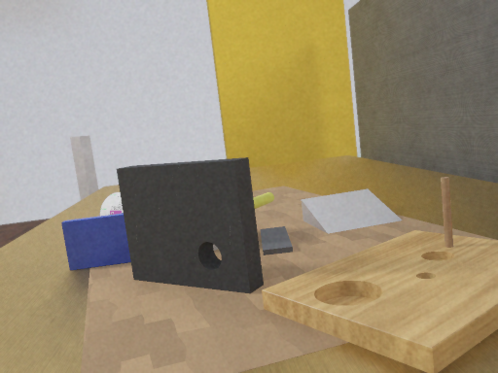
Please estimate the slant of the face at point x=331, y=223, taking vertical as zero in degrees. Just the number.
71
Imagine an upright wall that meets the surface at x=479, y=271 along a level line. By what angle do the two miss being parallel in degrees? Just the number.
90
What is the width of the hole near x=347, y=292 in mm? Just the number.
48
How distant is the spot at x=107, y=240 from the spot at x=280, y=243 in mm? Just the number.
199
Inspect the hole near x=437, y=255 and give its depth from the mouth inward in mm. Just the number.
7
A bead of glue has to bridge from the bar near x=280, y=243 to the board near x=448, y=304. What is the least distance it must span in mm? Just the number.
96
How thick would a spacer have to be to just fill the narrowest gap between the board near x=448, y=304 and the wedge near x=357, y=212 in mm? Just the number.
102
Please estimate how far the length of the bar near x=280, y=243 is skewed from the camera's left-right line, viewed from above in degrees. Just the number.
90
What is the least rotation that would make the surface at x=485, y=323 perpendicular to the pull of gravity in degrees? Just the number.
90
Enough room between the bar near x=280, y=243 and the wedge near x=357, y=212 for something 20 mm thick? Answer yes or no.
yes
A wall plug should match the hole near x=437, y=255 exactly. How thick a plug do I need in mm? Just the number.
26
